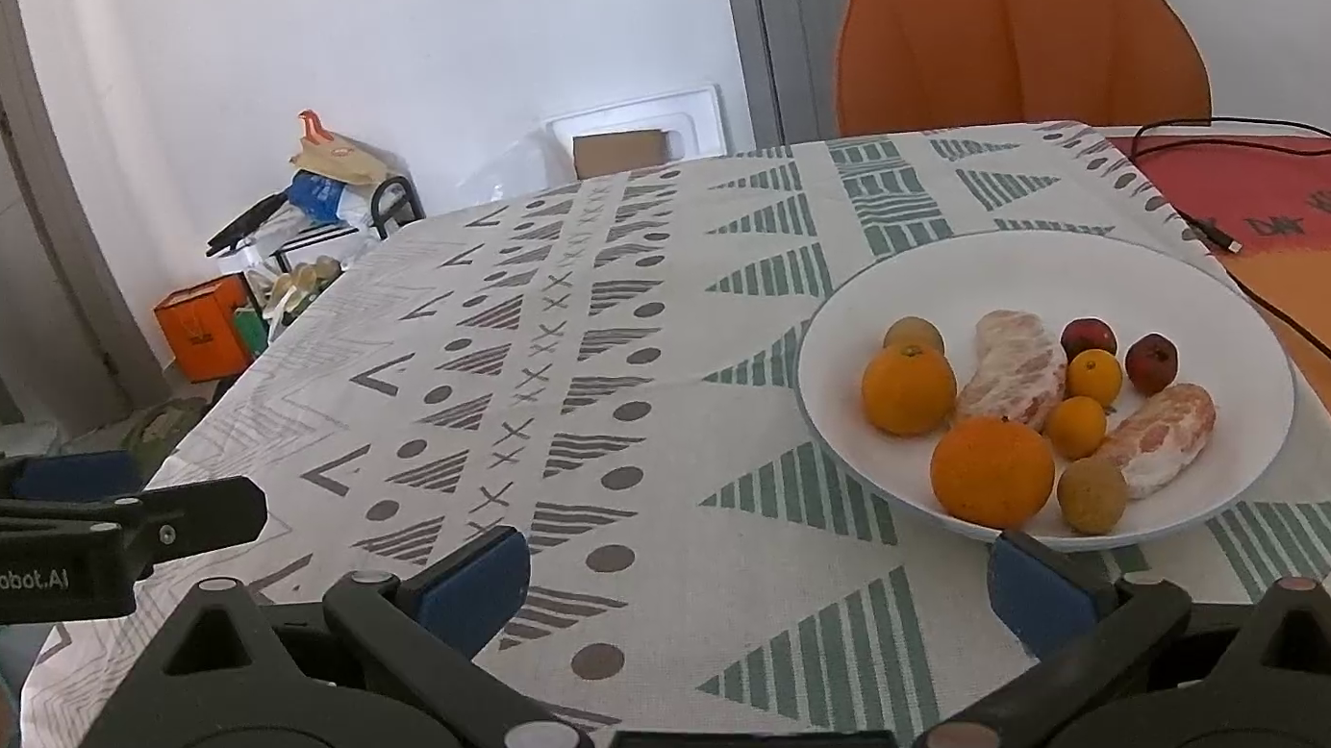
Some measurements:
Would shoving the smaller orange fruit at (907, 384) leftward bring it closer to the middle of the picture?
yes
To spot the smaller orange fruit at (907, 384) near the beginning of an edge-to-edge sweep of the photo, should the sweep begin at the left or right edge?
right
